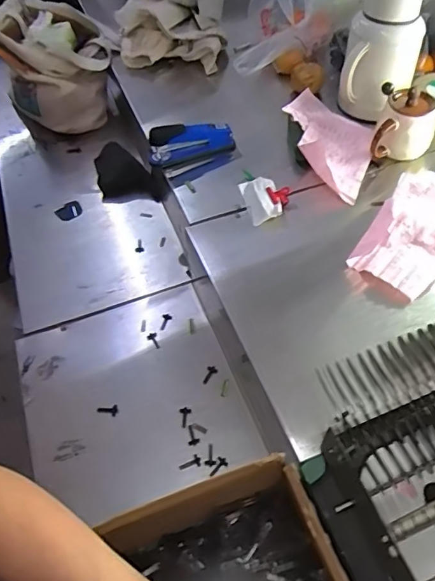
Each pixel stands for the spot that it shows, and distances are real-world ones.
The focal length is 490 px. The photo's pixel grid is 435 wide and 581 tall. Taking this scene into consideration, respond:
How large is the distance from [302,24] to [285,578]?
3.092 feet

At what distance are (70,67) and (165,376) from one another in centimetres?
71.5

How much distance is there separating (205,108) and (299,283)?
0.548m

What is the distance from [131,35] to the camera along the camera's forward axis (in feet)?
3.435

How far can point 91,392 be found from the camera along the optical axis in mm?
733

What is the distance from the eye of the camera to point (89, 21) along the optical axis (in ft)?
3.639

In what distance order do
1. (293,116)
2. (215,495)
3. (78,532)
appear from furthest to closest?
1. (293,116)
2. (215,495)
3. (78,532)

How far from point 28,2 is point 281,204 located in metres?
0.842

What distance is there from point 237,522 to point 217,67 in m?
0.900

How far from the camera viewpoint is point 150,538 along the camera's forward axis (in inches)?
21.66

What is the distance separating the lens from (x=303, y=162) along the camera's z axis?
33.11 inches

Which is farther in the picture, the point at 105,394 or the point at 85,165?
the point at 85,165

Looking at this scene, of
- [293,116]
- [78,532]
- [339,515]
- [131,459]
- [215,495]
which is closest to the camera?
[78,532]

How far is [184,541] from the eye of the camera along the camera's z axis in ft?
1.821

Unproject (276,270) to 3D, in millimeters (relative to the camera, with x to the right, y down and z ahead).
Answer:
(165, -56, 1333)

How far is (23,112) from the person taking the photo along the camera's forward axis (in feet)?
3.715

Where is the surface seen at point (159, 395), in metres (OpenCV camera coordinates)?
(-0.084, 0.152, 0.728)

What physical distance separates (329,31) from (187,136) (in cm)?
43.0

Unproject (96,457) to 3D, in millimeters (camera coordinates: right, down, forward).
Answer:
(-162, 223, 680)

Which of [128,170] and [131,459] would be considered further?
[128,170]

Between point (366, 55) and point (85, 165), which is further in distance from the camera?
point (85, 165)

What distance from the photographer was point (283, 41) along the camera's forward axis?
36.80 inches

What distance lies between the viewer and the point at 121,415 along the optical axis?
0.712 m
